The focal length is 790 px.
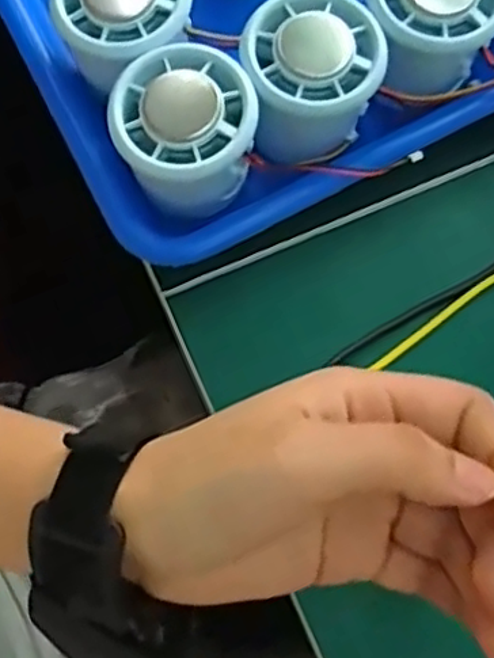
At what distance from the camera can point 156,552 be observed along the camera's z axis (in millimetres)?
240

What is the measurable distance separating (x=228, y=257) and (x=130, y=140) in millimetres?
72

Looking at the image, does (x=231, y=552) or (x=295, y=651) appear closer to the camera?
(x=231, y=552)

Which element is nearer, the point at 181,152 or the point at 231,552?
the point at 231,552

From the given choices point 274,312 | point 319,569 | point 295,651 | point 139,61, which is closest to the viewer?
point 319,569

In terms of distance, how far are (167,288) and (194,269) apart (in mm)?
14

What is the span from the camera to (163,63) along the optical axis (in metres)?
0.298

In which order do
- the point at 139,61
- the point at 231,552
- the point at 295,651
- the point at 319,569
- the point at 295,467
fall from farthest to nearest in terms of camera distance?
the point at 295,651
the point at 139,61
the point at 319,569
the point at 231,552
the point at 295,467

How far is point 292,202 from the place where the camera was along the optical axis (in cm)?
32.3

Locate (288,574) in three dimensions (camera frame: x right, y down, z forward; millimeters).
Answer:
(13, 81, 267)

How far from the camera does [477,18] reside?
31.1 cm

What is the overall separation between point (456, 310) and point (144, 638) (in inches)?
7.15

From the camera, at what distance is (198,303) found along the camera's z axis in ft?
1.123

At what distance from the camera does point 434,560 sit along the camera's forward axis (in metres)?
0.262

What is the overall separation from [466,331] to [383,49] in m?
0.122

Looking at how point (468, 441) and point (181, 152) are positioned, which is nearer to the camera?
point (468, 441)

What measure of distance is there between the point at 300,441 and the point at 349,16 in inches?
7.10

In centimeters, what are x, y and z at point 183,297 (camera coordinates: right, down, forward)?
(-2.7, -1.4, 33.9)

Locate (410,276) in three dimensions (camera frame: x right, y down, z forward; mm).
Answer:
(75, -25, 367)

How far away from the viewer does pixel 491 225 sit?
37.3 centimetres

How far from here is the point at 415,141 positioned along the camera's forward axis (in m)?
0.331

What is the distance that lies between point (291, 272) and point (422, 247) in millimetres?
64

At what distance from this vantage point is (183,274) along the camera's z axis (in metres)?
0.337
